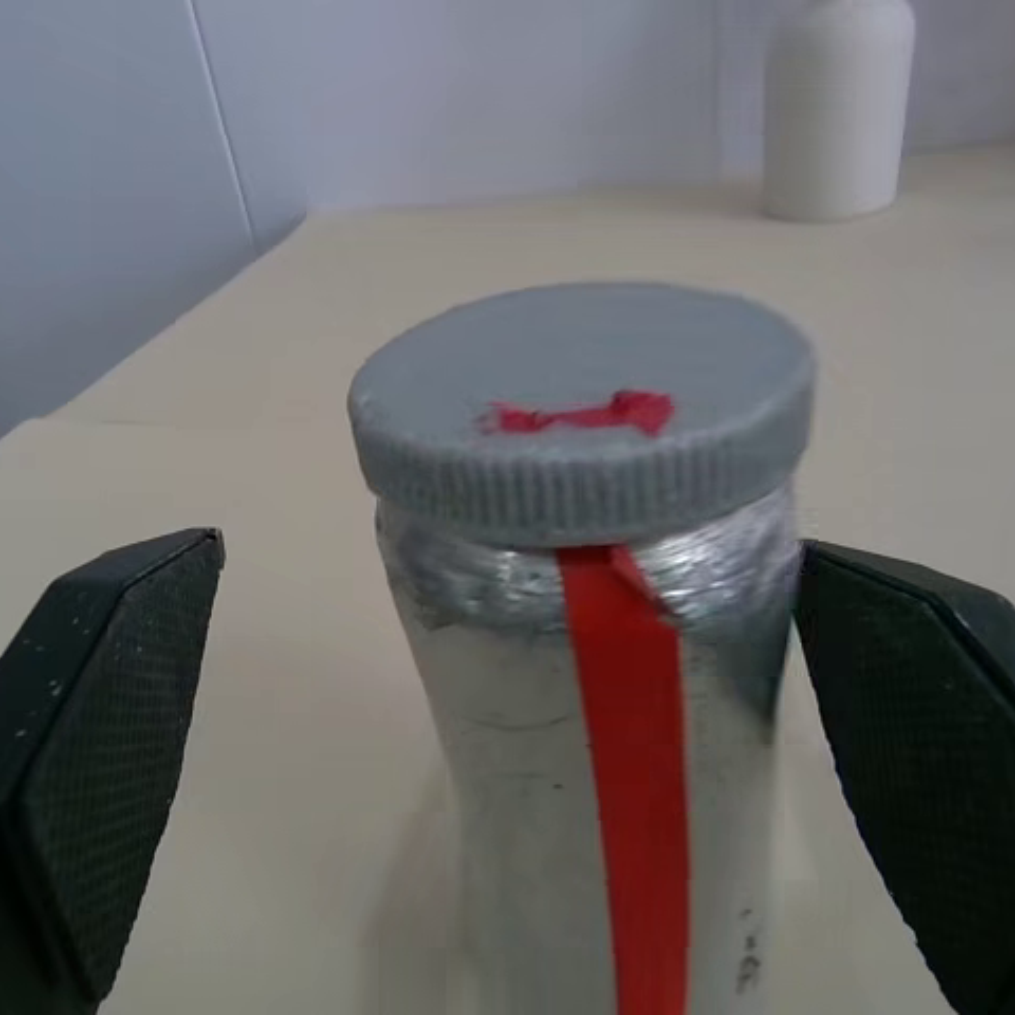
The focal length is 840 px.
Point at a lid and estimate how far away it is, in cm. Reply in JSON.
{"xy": [578, 413], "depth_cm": 7.5}
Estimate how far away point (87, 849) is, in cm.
6.4
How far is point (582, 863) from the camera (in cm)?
8.7
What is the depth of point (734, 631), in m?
0.079
